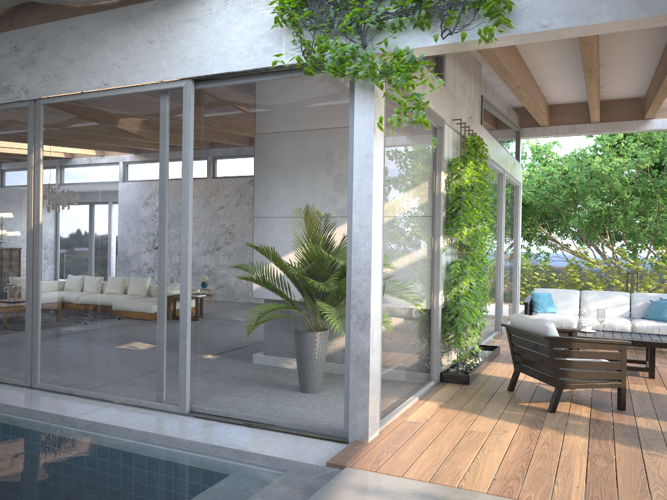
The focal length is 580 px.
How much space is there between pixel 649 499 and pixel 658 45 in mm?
5675

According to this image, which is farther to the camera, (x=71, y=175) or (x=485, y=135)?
(x=485, y=135)

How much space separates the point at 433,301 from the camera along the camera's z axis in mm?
5737

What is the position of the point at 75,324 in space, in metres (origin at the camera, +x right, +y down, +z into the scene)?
(-2.34, 0.68, 5.24)

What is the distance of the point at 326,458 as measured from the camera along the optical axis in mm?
3794

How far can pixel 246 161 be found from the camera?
15.0ft

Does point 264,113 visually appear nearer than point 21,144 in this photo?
Yes

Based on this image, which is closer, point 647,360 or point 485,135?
point 647,360

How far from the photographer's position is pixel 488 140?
26.3ft

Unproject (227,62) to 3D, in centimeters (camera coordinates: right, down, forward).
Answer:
(-83, -147, 452)

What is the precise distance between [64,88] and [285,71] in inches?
89.4

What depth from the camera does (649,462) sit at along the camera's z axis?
374 centimetres

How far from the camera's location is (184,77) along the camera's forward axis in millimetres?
4694

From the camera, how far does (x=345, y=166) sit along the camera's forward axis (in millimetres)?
4201

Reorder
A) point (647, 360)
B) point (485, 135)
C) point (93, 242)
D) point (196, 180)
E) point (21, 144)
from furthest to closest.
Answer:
1. point (485, 135)
2. point (647, 360)
3. point (21, 144)
4. point (93, 242)
5. point (196, 180)

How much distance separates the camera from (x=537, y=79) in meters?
8.66

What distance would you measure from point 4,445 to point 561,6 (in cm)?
473

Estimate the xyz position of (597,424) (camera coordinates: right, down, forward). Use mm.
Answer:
(2070, 1371, 4528)

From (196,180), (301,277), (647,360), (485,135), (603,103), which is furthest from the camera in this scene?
(603,103)

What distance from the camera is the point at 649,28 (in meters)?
6.14

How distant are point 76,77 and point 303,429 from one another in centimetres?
368

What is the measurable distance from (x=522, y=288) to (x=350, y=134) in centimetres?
1219

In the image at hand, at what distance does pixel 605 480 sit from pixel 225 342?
2.83 metres
